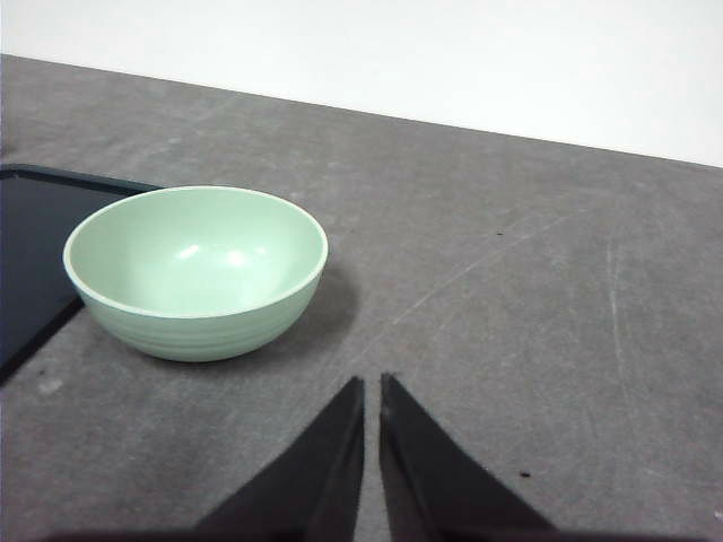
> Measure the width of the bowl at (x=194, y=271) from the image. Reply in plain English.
The bowl at (x=194, y=271): about 4.8 inches.
